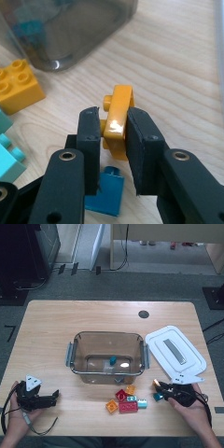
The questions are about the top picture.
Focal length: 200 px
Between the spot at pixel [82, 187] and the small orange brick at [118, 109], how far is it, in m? 0.049m or so.
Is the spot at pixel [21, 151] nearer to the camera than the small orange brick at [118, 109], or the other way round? The small orange brick at [118, 109] is nearer.
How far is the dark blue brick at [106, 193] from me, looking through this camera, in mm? About 110mm.
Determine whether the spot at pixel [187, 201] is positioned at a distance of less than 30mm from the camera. Nope
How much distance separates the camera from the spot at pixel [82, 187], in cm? It's about 5.6cm away.
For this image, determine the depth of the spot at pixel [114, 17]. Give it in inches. Around 7.0in.
